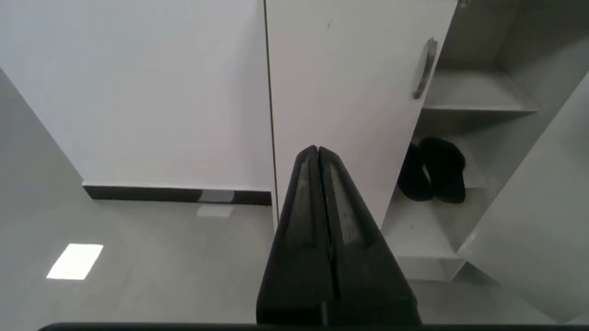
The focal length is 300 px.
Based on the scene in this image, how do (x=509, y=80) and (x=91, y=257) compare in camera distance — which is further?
(x=91, y=257)

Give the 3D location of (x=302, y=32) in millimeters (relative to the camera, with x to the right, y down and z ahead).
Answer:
(13, -199, 435)

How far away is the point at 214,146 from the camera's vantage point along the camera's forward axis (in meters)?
0.872

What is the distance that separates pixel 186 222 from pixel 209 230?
88 mm

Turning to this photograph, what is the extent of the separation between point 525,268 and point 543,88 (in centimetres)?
41.0

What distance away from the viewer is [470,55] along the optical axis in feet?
2.255

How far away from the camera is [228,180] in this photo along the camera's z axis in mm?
974

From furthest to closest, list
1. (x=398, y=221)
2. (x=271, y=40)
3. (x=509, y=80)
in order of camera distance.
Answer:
(x=398, y=221) > (x=509, y=80) > (x=271, y=40)

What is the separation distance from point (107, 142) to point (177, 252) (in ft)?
1.279

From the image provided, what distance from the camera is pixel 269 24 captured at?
424mm

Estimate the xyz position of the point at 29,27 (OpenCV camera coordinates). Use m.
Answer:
(-0.576, -0.312, 0.653)

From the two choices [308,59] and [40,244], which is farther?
[40,244]

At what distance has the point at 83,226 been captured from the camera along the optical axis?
99.5 cm

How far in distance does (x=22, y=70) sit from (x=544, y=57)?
113.9cm

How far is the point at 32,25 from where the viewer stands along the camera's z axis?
0.651 meters

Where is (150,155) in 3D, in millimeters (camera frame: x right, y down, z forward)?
(-434, -42, 910)

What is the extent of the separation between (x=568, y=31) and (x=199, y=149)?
33.46 inches

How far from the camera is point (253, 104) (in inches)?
30.14

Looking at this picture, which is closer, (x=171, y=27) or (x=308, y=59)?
(x=308, y=59)

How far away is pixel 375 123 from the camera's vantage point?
0.537 meters

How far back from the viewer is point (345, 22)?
0.425m

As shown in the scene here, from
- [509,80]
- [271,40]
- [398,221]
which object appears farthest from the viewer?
[398,221]

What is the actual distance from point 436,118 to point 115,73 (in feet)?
2.691
